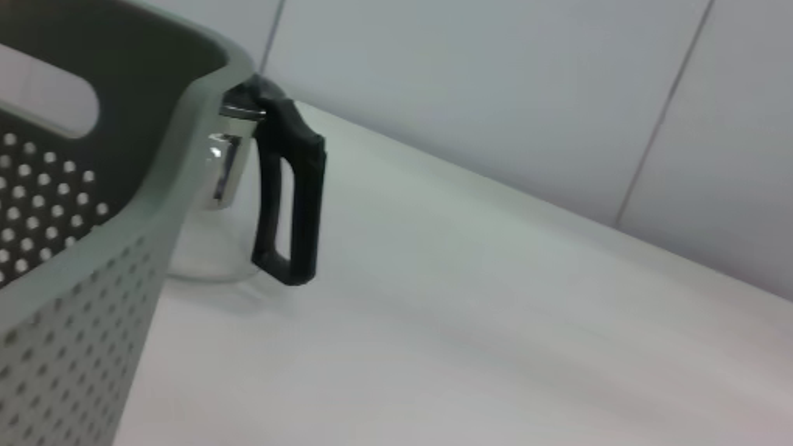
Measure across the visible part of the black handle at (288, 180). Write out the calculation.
Actual size ≈ 11.1 cm
Opposite edges: (287, 96), (290, 284)
Size in the image = √((290 - 287)² + (284 - 96)²) = 188 px
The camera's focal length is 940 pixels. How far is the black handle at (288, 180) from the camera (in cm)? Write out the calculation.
Depth = focal length × actual size / size in the image = 940 × 11.1 / 188 = 55.5 cm
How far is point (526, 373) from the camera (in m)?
0.586
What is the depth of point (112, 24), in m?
0.371
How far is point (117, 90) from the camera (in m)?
0.375
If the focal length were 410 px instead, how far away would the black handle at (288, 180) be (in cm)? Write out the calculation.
Depth = focal length × actual size / size in the image = 410 × 11.1 / 188 = 24.2 cm
